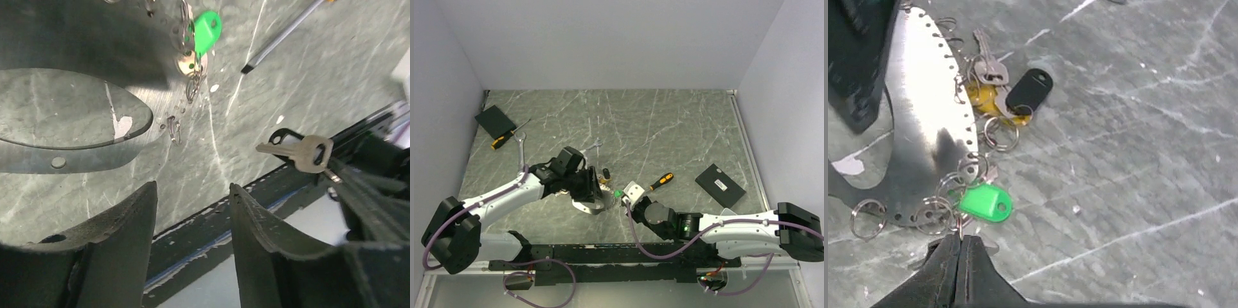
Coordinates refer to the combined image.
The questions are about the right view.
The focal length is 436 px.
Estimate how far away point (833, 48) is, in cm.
14.3
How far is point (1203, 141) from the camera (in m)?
0.334
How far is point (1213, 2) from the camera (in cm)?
39.7
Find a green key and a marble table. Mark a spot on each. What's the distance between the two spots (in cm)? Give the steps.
Green key: at (986, 202), depth ≈ 26.4 cm
Marble table: at (1200, 102), depth ≈ 34.8 cm
Difference across the image ≈ 19.0 cm
Depth difference = 34.8 - 26.4 = 8.4 cm
Total distance = √(difference across the image² + depth difference²) = √(19.0² + 8.4²) = 20.8 cm
